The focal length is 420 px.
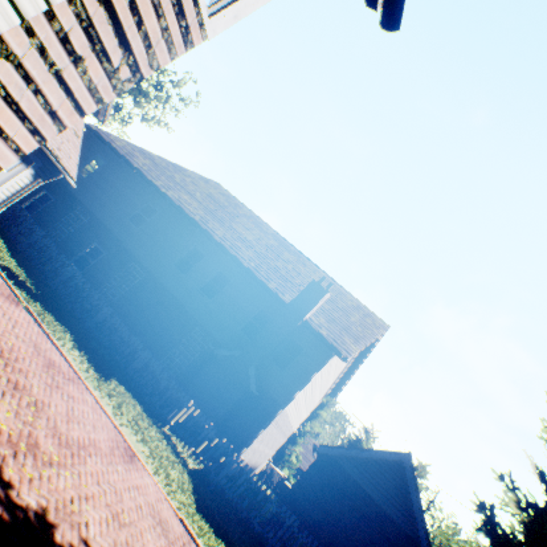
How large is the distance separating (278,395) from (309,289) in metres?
5.01

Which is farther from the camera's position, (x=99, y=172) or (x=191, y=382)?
(x=99, y=172)

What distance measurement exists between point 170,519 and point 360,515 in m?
9.50

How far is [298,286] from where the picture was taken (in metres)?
22.7

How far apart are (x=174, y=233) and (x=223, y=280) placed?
3.77 m

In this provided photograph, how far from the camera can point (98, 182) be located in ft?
81.3

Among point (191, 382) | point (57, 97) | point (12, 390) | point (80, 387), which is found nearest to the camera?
point (57, 97)

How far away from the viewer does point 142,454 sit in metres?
11.8

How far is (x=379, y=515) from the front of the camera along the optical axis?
16.5 meters

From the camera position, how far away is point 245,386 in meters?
18.5

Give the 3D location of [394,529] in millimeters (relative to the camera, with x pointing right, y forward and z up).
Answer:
(4671, 16297, -9815)

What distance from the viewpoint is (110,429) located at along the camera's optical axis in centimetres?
1112

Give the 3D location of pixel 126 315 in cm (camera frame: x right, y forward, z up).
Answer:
(-702, 2110, -202)

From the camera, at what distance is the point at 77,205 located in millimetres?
24184

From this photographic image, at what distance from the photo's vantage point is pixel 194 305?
69.0ft

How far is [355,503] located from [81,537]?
514 inches

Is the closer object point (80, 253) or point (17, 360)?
point (17, 360)

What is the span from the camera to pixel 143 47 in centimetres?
361

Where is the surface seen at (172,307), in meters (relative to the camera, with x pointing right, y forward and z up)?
(-4.82, 21.06, -1.65)

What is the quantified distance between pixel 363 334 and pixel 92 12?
67.1 feet

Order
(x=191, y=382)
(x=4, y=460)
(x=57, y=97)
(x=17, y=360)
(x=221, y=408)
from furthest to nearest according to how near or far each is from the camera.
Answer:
1. (x=191, y=382)
2. (x=221, y=408)
3. (x=17, y=360)
4. (x=4, y=460)
5. (x=57, y=97)

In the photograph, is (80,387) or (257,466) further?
(257,466)

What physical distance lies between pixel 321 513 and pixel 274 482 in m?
14.1
